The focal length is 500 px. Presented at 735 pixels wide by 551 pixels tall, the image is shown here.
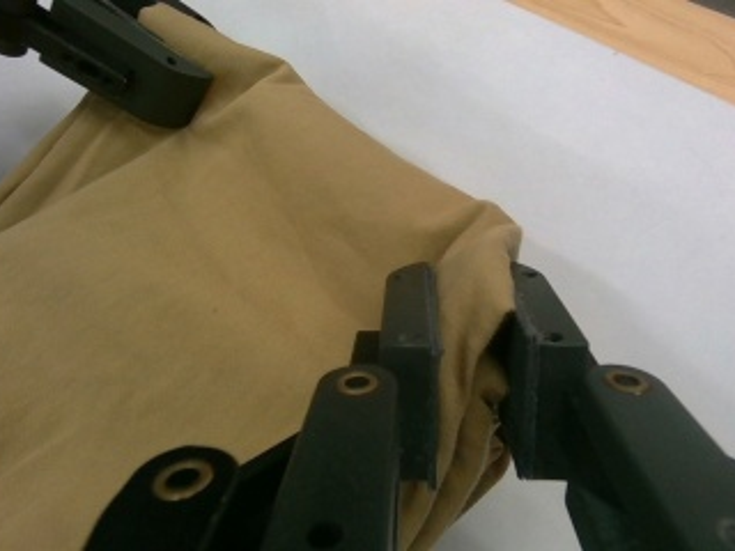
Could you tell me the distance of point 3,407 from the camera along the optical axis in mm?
128

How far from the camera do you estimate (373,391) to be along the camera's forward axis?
0.07 m

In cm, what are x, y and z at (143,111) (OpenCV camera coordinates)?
(-7.1, -5.2, 16.6)

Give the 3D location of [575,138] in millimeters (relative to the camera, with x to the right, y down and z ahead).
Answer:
(87, -58, 202)

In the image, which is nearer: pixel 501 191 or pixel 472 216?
pixel 472 216

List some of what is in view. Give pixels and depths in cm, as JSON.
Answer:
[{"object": "cloth", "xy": [462, 363], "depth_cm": 8.9}]

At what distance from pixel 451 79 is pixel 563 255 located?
0.354ft

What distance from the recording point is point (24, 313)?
0.495 feet

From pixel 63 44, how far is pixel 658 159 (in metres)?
0.21

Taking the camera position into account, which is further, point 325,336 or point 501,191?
point 501,191

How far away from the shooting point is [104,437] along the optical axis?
0.12m

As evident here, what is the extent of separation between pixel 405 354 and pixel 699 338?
0.413ft

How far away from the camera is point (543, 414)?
7.5 centimetres

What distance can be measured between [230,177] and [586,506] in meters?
0.14

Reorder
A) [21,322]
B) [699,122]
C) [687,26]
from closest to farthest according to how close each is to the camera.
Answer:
[21,322], [699,122], [687,26]

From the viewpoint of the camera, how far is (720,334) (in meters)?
0.15

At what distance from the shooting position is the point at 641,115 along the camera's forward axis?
0.672 feet

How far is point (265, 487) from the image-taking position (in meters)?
0.06
